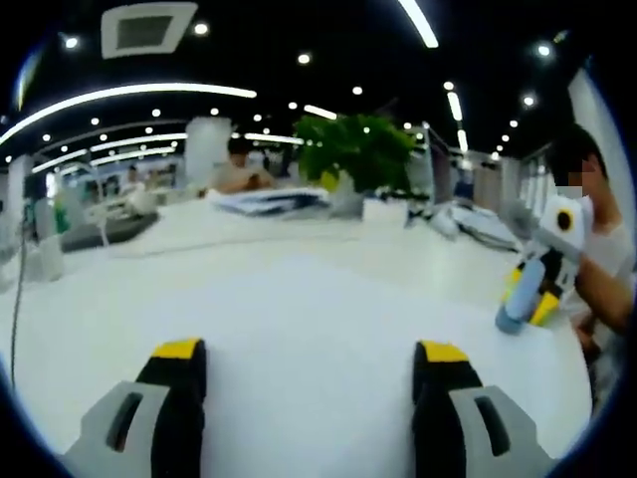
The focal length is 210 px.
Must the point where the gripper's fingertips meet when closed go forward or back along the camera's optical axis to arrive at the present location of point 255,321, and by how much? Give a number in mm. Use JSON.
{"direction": "forward", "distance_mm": 24}

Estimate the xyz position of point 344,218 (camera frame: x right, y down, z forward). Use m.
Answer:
(0.067, -0.065, 0.483)

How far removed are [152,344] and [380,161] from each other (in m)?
0.483

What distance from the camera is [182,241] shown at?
315mm

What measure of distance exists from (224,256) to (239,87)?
4.714m

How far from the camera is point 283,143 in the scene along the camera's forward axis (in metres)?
5.058

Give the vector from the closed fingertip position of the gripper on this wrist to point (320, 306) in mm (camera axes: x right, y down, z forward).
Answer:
(7, -2, 45)

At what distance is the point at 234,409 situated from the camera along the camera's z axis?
0.253ft

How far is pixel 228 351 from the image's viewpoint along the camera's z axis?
11.7 centimetres

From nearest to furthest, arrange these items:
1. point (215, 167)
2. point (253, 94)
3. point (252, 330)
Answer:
point (252, 330), point (215, 167), point (253, 94)

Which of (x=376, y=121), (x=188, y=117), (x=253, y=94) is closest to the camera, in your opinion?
(x=376, y=121)

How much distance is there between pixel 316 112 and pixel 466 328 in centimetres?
581.6

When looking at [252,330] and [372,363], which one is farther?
[252,330]

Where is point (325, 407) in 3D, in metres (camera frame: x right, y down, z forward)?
(0.005, 0.080, 0.083)

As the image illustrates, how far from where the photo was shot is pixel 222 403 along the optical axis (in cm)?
7.9

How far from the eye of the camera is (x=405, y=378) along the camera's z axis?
0.097 metres

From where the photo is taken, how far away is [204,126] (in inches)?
169.64

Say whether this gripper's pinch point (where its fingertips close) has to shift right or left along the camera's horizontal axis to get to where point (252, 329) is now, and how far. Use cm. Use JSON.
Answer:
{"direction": "left", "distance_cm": 4.3}

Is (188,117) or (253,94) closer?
(253,94)

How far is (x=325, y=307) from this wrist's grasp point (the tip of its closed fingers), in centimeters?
4.6

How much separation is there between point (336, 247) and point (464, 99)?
4.657 m

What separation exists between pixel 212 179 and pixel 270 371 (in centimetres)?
184.2

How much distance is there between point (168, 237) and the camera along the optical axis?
0.337 metres

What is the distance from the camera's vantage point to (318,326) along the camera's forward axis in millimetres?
147

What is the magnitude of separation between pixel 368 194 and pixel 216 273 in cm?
39.3

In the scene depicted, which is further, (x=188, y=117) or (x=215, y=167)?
(x=188, y=117)

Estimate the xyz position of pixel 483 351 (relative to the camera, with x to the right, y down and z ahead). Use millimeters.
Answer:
(120, 75, 102)
